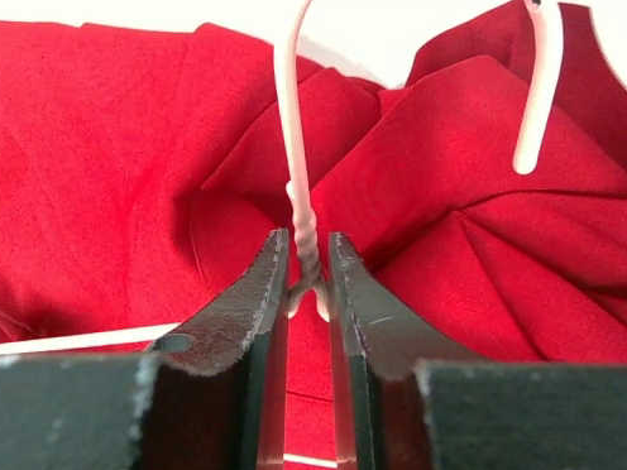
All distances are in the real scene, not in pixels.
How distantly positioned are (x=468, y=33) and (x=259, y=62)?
85mm

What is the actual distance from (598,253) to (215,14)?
207 mm

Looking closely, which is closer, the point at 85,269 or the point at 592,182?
the point at 592,182

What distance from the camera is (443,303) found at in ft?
0.631

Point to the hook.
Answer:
(288,65)

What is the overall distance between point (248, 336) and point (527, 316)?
0.147 m

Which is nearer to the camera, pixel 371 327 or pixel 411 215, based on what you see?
pixel 371 327

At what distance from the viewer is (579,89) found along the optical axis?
7.11 inches

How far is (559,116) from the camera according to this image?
172mm

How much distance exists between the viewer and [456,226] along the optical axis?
0.190 m

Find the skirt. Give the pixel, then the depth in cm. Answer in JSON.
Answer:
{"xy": [90, 153], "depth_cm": 23.5}

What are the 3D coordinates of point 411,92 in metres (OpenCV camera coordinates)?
(0.035, -0.051, 0.173)

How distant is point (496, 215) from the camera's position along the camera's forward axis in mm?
189

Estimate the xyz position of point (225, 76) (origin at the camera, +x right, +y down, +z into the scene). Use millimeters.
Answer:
(-34, -64, 194)

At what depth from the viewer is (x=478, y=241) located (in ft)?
0.620

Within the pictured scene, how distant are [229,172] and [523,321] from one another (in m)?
0.130

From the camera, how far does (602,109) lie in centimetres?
18.0

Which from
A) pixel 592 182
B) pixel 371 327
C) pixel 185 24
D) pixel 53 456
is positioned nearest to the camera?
pixel 53 456

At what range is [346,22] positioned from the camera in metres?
0.227
